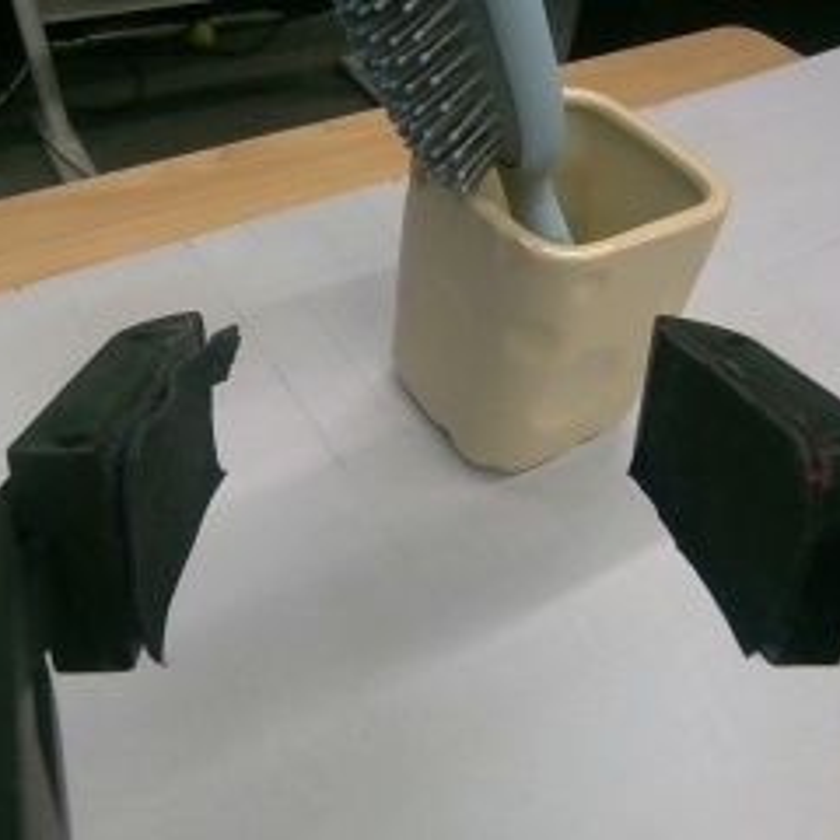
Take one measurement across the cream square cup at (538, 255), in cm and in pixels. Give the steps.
True size ~ 13.1 cm
Opposite edges: (448, 437), (615, 102)
Size in pixels = sqrt((615 - 448)**2 + (437 - 102)**2) = 374 px
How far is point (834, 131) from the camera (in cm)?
48.0
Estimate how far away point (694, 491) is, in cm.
9.8
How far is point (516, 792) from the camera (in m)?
0.218
